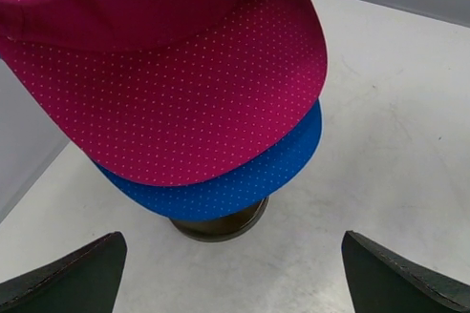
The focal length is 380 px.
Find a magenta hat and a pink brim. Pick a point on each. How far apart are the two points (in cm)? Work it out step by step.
Magenta hat: pixel (175, 70), depth ≈ 18.4 cm
Pink brim: pixel (175, 114), depth ≈ 19.0 cm
Offset in the image plane ≈ 2.1 cm
Depth offset = 19.0 - 18.4 = 0.6 cm
Total distance = √(offset in the image plane² + depth offset²) = √(2.1² + 0.6²) = 2.2 cm
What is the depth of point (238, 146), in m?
0.20
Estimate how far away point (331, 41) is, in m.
0.64
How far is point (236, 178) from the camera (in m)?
0.21
